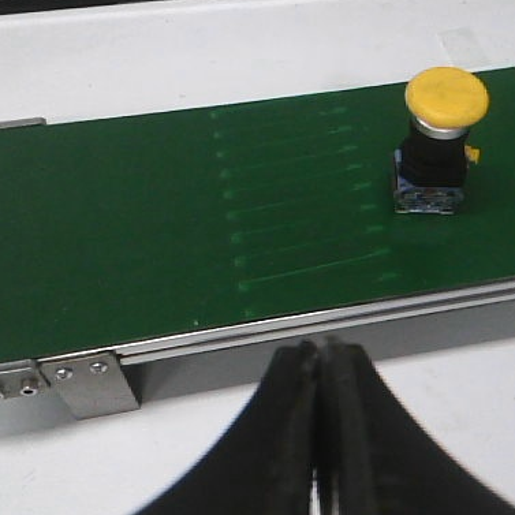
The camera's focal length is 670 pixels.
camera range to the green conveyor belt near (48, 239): 0.345 m
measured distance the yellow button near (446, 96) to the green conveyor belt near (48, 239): 0.211 m
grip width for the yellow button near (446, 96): 0.036 m
